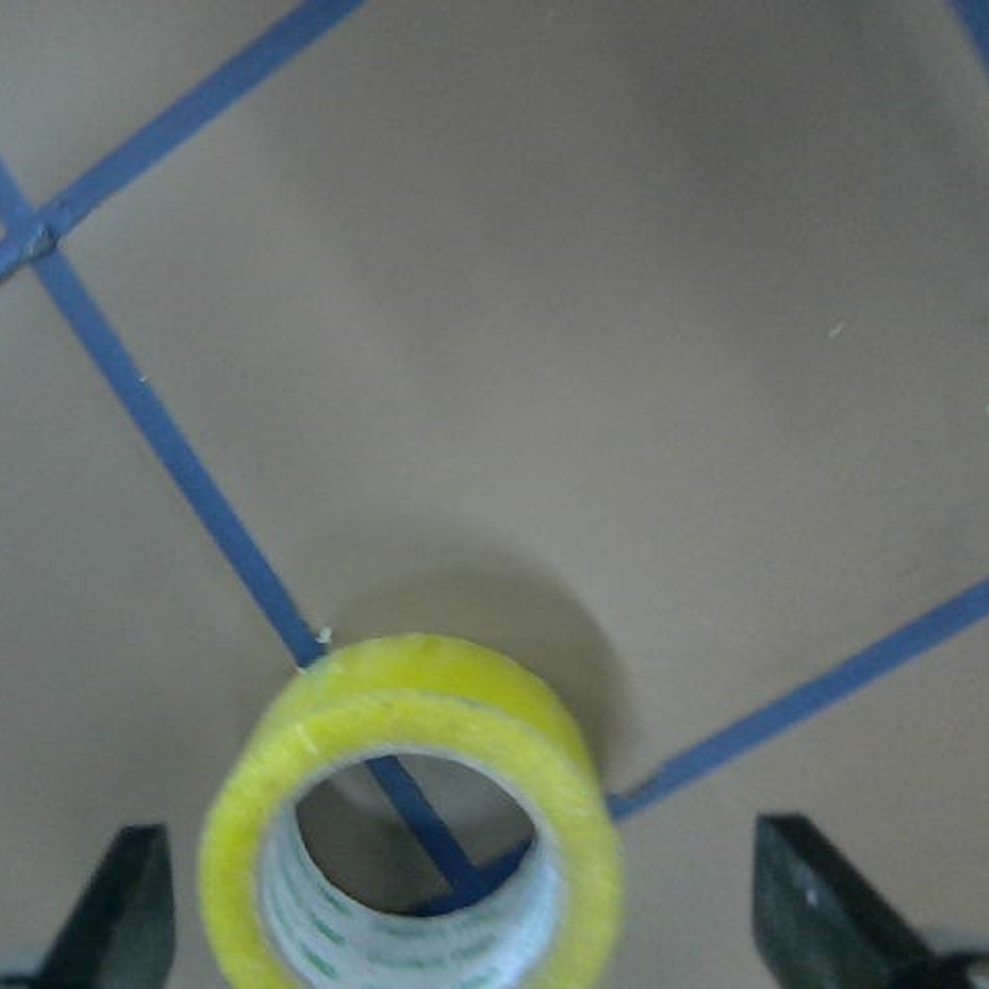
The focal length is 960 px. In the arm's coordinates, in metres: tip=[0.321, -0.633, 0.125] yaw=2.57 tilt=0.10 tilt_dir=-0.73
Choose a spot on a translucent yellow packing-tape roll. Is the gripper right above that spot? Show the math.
Translucent yellow packing-tape roll: at (419, 695)
Spot straight below the gripper: (465, 685)
Gap right in the image ≈ -0.012 m
Gap up in the image ≈ 0.000 m
Image right, in the arm's axes = (cos(yaw), sin(yaw)) = (cos(2.57), sin(2.57)) = (-0.841, 0.541)
Image up, in the arm's axes = (-sin(yaw), cos(yaw)) = (-0.541, -0.841)
Move = gap right · image right + gap up · image up = -0.012 · (-0.841, 0.541) + 0.000 · (-0.541, -0.841) = (0.010, -0.006) m
Goal = tip + move = (0.321, -0.633) + (0.010, -0.006) = (0.331, -0.639) m
Length of the move = √(0.010² + (-0.006)²) = 0.012 m
Lined up (within 0.02 m)? 0.012 < 0.02, so yes
